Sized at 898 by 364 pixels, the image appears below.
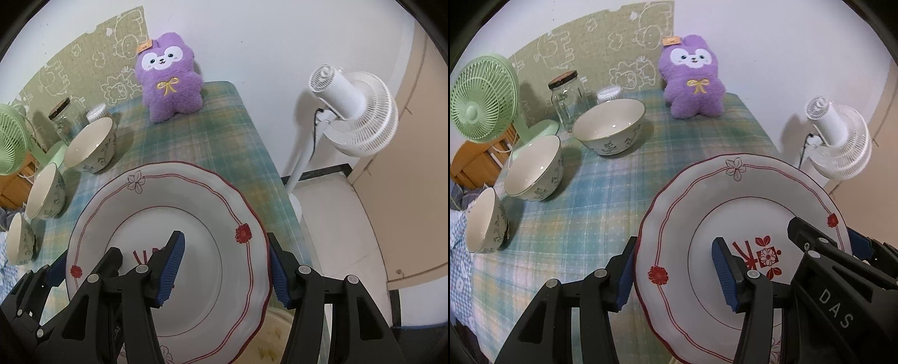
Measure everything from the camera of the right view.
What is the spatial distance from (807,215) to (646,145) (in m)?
0.268

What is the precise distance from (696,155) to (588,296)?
0.255 m

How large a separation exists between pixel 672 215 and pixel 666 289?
5.0 cm

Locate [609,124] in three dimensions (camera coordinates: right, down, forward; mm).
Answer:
(-121, -130, 282)

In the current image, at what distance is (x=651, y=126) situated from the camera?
329 mm

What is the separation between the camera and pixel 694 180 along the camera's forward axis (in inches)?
5.22

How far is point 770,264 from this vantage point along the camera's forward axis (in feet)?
0.378

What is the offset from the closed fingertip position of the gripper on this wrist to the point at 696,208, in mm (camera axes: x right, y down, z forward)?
(17, -24, 2)

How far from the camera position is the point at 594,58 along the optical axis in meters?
0.301

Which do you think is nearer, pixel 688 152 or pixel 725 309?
pixel 725 309

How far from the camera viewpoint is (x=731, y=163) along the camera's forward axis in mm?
141

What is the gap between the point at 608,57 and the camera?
0.311m

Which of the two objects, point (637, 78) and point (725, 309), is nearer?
point (725, 309)

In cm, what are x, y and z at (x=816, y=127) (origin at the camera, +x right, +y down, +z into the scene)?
(41.3, -20.0, 34.8)

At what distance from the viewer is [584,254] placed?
19.2 centimetres

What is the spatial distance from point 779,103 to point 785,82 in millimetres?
85

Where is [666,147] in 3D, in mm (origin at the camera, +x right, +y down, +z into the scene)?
(-16, -82, 291)

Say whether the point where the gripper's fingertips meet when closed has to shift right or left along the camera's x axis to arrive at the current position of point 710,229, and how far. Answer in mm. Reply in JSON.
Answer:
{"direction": "right", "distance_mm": 27}

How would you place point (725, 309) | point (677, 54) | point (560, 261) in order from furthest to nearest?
point (677, 54) > point (560, 261) > point (725, 309)

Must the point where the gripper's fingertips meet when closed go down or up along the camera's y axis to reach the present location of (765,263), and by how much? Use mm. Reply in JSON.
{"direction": "down", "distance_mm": 19}

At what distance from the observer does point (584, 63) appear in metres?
0.304

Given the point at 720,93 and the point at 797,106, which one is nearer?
the point at 720,93

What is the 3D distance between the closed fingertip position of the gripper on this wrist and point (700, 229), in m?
0.022

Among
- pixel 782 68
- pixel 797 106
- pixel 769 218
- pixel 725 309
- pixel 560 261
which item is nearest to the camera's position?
pixel 725 309

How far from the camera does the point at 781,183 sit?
136 millimetres

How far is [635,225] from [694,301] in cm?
13.5

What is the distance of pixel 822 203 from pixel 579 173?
0.342 metres
